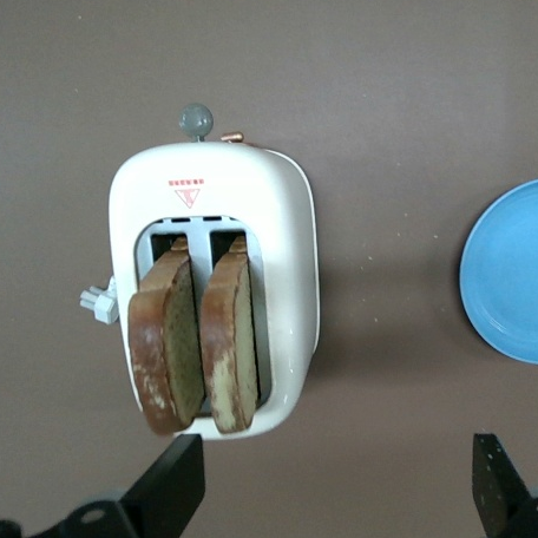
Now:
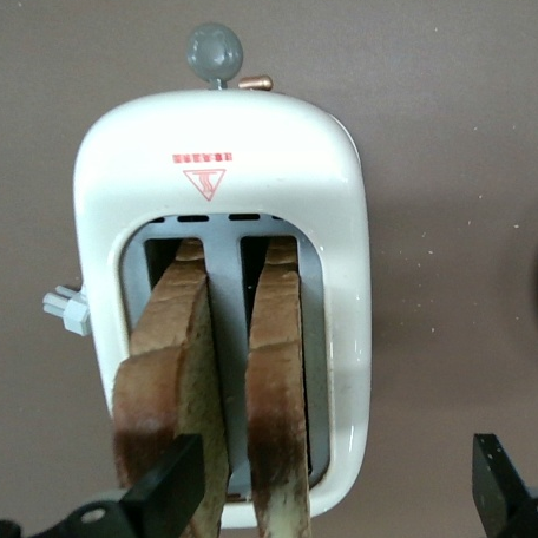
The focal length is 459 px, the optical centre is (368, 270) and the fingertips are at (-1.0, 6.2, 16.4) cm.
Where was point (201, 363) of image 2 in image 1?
[182, 308]
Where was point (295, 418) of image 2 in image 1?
[227, 321]
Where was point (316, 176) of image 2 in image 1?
[256, 192]
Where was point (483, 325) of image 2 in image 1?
[415, 315]
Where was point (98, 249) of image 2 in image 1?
[122, 242]
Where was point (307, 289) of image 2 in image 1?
[253, 265]
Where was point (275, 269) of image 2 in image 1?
[234, 254]
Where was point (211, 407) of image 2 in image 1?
[190, 340]
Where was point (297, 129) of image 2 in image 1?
[244, 163]
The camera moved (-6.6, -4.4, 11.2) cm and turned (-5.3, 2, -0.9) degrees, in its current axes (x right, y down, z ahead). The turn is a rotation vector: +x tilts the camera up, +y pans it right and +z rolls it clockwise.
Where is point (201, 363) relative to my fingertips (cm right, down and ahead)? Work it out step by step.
In image 1: (182, 308)
Lens distortion: small
With the camera's turn undone = (182, 308) rotated by (5.3, -2, 0.9) degrees = (163, 263)
Shift in y = 263 − 363 = -100 px
Pixels from centre = 263 − 270 = -7 px
Depth = (focal length × move down − pixels from centre × move ahead) / shift = (459 × (-4.4) − (-7) × 11.2) / (-100) = (-2019.6 − (-78.4)) / (-100) = -1941.2 / (-100) = 19.4 cm
Right of the camera = (x − centre x) × depth / focal length = (201 − 368) × 19.4 / 459 = -7.1 cm
Down from the camera = (y − centre y) × depth / focal length = (363 − 270) × 19.4 / 459 = 3.9 cm
Offset = (right, down, depth) − fingertips = (-7.1, 3.9, 19.4) − (-1.0, 6.2, 16.4) = (-6.1, -2.3, 3.0) cm
Is that point where the fingertips would close? no
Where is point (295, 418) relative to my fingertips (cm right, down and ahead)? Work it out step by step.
In image 1: (227, 321)
Lens distortion: small
With the camera's turn undone = (227, 321) rotated by (5.3, -2, 0.9) degrees = (210, 276)
Shift in y = 276 − 418 = -142 px
Pixels from centre = 276 − 270 = 6 px
Depth = (focal length × move down − pixels from centre × move ahead) / shift = (459 × (-4.4) − 6 × 11.2) / (-142) = (-2019.6 − 67.2) / (-142) = -2086.8 / (-142) = 14.7 cm
Right of the camera = (x − centre x) × depth / focal length = (295 − 368) × 14.7 / 459 = -2.3 cm
Down from the camera = (y − centre y) × depth / focal length = (418 − 270) × 14.7 / 459 = 4.7 cm
Offset = (right, down, depth) − fingertips = (-2.3, 4.7, 14.7) − (-1.0, 6.2, 16.4) = (-1.3, -1.5, -1.7) cm
Is that point where the fingertips would close? maybe
